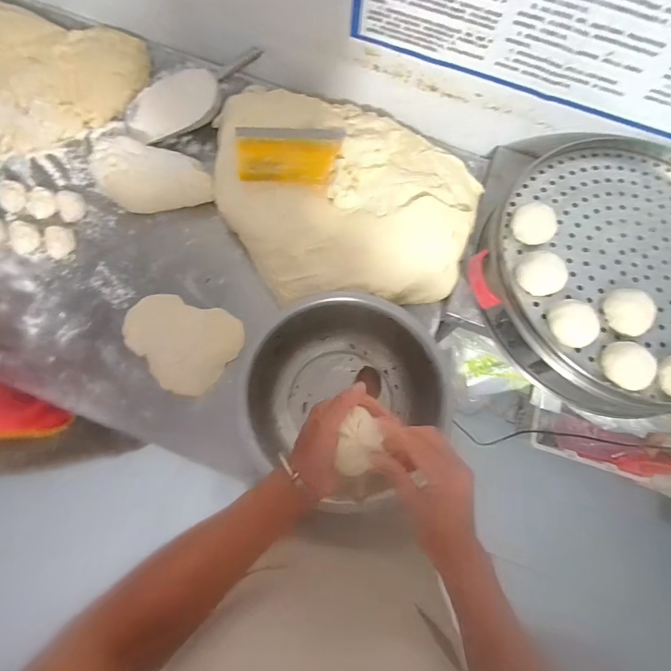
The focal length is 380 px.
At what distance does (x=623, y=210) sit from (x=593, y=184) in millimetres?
70

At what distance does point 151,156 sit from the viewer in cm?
71.4

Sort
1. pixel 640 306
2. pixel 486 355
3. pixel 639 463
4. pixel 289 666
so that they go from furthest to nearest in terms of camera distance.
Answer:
pixel 639 463, pixel 486 355, pixel 640 306, pixel 289 666

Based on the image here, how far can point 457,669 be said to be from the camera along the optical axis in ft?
1.15

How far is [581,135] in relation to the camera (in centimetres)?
71.1

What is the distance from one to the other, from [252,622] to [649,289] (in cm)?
75.4

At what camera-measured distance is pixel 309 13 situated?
107.2cm

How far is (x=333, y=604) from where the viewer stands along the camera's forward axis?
40.8cm

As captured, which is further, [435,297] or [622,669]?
[622,669]

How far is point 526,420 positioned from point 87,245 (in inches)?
52.69

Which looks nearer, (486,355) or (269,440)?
(269,440)

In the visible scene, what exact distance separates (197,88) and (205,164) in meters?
0.15

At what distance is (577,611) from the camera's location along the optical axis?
1334mm

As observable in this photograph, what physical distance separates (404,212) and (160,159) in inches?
18.58

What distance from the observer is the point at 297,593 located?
41.1cm

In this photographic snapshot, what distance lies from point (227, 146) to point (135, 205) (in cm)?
21.1

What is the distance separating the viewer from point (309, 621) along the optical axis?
400 mm

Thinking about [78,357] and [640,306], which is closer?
[640,306]

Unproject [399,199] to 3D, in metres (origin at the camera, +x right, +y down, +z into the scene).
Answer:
(0.111, -0.236, 0.653)

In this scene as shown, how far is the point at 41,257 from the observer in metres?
0.70

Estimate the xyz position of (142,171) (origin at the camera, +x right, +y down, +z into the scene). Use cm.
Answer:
(-36.6, -31.1, 71.7)

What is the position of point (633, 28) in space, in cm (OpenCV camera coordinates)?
(43.8, -45.0, 55.4)

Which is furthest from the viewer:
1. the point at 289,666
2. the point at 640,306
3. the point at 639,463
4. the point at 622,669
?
the point at 622,669
